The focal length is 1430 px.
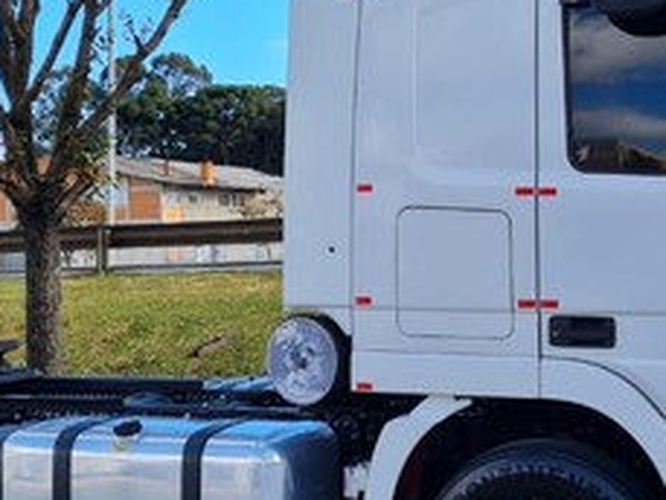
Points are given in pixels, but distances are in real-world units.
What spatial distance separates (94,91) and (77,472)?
6.88 metres

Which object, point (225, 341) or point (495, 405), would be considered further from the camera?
point (225, 341)

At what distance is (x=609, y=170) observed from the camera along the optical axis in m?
5.44

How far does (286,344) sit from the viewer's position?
6011 millimetres

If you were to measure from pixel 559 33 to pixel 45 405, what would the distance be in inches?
132

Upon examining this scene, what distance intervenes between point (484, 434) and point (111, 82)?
7740mm

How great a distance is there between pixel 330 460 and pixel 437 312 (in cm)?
94

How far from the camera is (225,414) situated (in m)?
6.77

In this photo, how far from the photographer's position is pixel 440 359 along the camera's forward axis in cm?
571

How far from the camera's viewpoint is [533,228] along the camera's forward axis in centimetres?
553

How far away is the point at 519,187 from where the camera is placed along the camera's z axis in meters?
5.55

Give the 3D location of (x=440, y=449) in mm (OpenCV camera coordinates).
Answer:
(450, 832, 5956)

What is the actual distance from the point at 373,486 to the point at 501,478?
0.54 metres

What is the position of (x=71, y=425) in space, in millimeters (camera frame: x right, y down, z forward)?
(-1211, 816, 6670)

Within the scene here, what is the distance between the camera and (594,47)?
5504 mm

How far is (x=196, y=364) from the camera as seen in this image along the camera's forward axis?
13931 millimetres

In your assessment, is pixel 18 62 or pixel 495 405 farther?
pixel 18 62

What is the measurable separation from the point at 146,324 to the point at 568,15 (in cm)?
1044

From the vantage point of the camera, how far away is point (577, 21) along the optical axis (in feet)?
18.2

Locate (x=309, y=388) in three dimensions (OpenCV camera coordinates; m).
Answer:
(-0.10, 0.58, 6.01)
